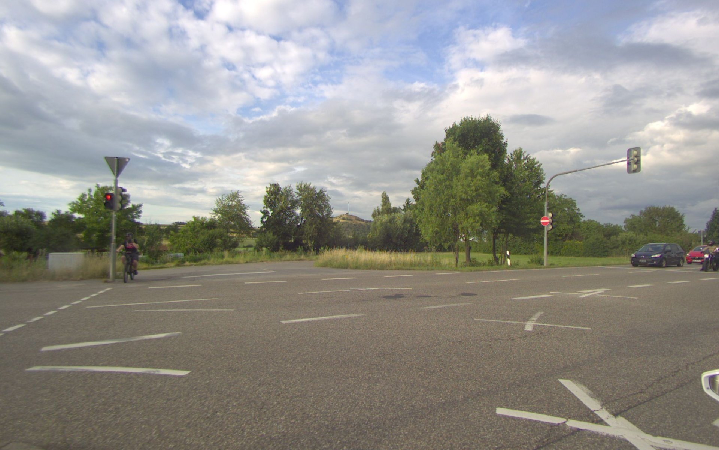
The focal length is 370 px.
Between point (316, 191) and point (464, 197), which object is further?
point (316, 191)

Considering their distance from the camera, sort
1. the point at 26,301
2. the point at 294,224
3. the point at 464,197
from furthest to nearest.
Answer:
the point at 294,224, the point at 464,197, the point at 26,301

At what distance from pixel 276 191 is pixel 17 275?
63057 mm

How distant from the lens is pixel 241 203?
68.2m

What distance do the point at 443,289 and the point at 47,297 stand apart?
1020 centimetres

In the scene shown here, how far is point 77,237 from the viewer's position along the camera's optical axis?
5654 cm

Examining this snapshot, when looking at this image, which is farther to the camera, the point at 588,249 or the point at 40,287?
the point at 588,249

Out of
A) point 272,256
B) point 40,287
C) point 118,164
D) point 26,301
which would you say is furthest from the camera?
point 272,256

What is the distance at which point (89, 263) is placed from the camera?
14080 millimetres

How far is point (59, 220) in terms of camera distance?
171 ft

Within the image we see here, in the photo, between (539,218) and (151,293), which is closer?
(151,293)

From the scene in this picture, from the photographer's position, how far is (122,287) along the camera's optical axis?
11.3m

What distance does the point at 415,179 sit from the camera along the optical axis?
33.5 m

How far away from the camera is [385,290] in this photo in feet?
34.3

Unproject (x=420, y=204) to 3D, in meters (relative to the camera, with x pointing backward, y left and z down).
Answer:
(-27.40, -4.35, -1.65)

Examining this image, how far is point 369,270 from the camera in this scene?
17.9 meters

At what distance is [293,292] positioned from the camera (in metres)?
9.99

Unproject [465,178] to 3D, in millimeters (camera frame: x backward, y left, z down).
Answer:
(-25239, -7045, -3237)

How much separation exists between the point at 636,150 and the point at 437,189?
11.4m

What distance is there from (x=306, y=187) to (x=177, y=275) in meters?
62.9

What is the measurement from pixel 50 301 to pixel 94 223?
52893 millimetres

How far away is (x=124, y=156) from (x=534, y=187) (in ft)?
93.8

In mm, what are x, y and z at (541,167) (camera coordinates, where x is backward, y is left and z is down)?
(-29708, -14450, -4626)
